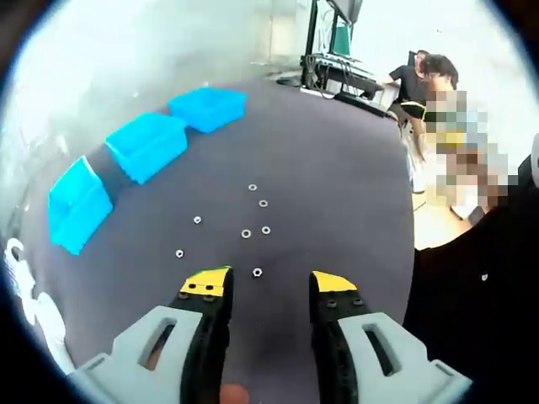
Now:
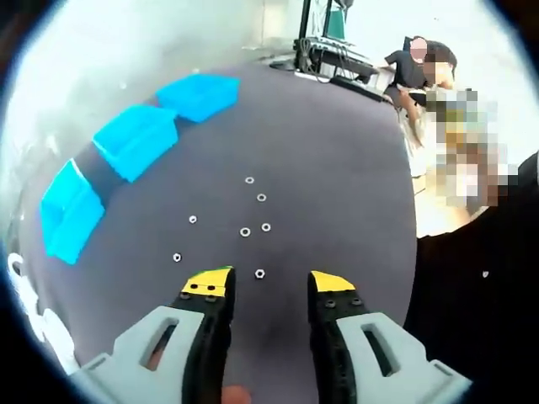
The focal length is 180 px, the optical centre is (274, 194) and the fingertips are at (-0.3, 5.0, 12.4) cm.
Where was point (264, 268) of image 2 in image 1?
[262, 267]
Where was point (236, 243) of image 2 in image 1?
[237, 244]
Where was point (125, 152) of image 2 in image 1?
[136, 155]
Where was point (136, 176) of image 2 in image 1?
[145, 179]
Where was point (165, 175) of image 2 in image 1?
[173, 180]
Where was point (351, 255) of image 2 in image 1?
[348, 258]
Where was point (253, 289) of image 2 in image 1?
[252, 289]
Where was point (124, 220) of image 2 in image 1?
[131, 219]
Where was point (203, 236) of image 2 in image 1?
[206, 236]
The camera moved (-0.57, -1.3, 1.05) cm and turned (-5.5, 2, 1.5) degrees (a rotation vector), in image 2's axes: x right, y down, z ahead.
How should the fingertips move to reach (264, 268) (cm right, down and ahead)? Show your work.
In image 1: (262, 267)
Lens distortion: small
Corrected for the turn = (262, 267) rotated by (5.5, -2, -1.5) degrees = (258, 248)
Disparity in y = 248 − 268 = -20 px
Pixels from centre = 248 − 194 = 54 px
Depth = (focal length × move down − pixels from centre × move ahead) ÷ disparity = (180 × (-1.3) − 54 × 1.05) ÷ (-20) = (-234 − 56.7) ÷ (-20) = -290.7 ÷ (-20) = 14.5 cm
Right of the camera ≈ -0.8 cm
Down from the camera ≈ 6.4 cm
From the fingertips = (right, down, depth) − fingertips = (-0.8, 6.4, 14.5) − (-0.3, 5.0, 12.4) = (-0.5, 1.4, 2.1) cm
Is that point where the fingertips would close? no
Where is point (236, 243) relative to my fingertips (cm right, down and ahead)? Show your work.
In image 1: (237, 244)
Lens distortion: small
Corrected for the turn = (237, 244) rotated by (5.5, -2, -1.5) degrees = (232, 227)
Disparity in y = 227 − 243 = -16 px
Pixels from centre = 227 − 194 = 33 px
Depth = (focal length × move down − pixels from centre × move ahead) ÷ disparity = (180 × (-1.3) − 33 × 1.05) ÷ (-16) = (-234 − 34.65) ÷ (-16) = -268.65 ÷ (-16) = 16.8 cm
Right of the camera ≈ -3.7 cm
Down from the camera ≈ 4.8 cm
From the fingertips = (right, down, depth) − fingertips = (-3.7, 4.8, 16.8) − (-0.3, 5.0, 12.4) = (-3.4, -0.2, 4.4) cm
Is that point where the fingertips would close? no
